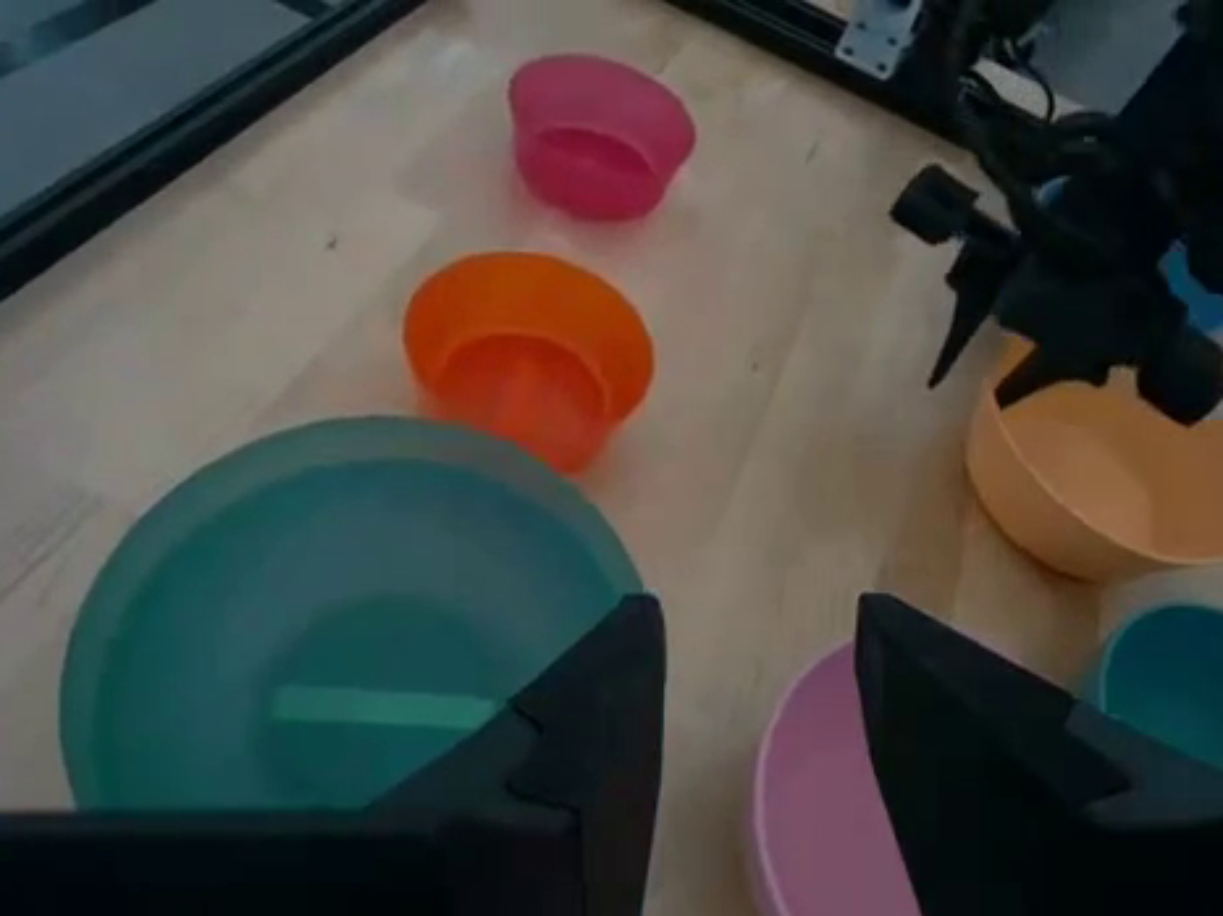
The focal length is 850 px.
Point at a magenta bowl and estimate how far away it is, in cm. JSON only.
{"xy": [828, 870], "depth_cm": 34.8}
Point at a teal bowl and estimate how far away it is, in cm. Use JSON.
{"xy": [1195, 678], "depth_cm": 42.4}
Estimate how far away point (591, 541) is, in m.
0.31
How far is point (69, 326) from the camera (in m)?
0.39
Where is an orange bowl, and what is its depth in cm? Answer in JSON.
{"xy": [531, 355], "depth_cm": 45.2}
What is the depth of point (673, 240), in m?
0.55
